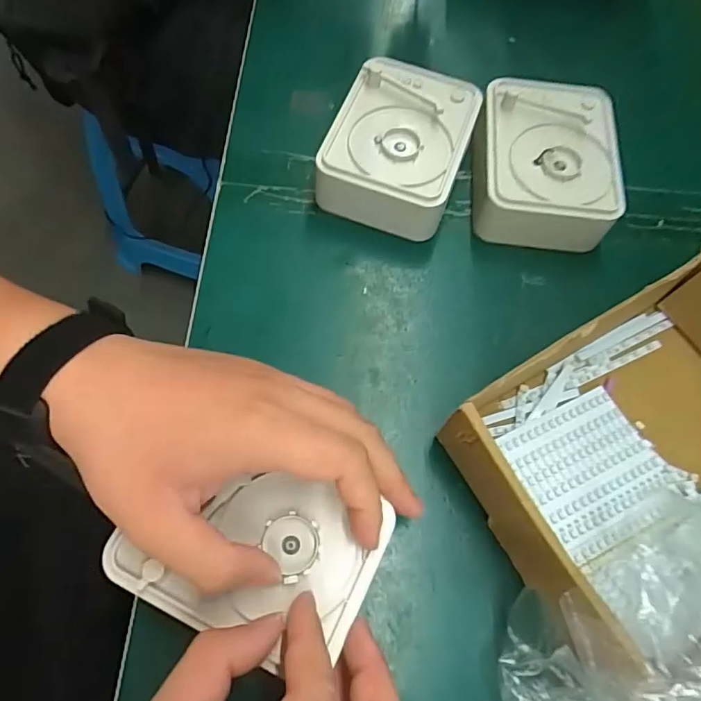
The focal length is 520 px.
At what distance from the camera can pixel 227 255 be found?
0.385 meters

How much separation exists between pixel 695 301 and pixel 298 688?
347 millimetres

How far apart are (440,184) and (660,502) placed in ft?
0.805

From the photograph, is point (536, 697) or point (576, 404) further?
point (576, 404)

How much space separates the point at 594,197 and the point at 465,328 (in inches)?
4.99

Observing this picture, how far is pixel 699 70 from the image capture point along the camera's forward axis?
21.59 inches

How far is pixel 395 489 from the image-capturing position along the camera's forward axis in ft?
0.856

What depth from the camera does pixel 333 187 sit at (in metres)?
0.369

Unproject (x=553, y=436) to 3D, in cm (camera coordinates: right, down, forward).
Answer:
(12.8, 5.5, 32.7)

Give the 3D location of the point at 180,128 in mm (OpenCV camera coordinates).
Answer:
(-227, -298, 692)

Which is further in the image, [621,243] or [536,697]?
[621,243]

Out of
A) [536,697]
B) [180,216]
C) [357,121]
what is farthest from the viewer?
[180,216]

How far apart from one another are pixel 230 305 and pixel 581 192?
0.261 metres

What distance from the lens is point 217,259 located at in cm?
38.3

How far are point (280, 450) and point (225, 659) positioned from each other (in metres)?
0.089

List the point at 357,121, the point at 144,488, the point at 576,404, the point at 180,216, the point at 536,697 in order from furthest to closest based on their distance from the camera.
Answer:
the point at 180,216 > the point at 357,121 > the point at 576,404 > the point at 536,697 > the point at 144,488

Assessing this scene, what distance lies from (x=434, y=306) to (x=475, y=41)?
29.0 centimetres

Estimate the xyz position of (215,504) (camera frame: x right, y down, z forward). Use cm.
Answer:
(-6.8, 7.7, 26.0)

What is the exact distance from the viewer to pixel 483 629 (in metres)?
0.292

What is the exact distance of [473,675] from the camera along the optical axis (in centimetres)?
28.4

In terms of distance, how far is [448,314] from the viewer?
37.0 cm

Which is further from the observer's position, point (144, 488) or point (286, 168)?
point (286, 168)

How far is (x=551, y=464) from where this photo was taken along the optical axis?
0.320 m
